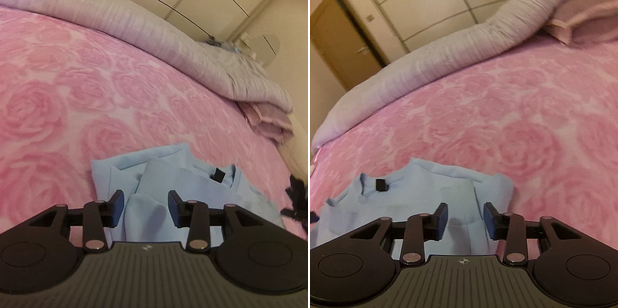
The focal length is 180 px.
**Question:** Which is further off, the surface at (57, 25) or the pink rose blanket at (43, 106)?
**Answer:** the surface at (57, 25)

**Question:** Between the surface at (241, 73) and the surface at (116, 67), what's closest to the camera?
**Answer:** The surface at (116, 67) is nearer the lens.

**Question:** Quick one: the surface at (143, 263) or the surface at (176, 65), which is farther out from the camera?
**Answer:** The surface at (176, 65) sits farther back.

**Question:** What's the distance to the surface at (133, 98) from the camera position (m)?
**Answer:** Its depth is about 0.353m.

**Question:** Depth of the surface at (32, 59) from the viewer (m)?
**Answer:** Maybe 0.240m.

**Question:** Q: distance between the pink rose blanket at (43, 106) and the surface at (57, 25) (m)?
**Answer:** Just about 0.372m.

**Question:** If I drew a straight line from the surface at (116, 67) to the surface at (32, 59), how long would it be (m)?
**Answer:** About 0.206m, straight-line.

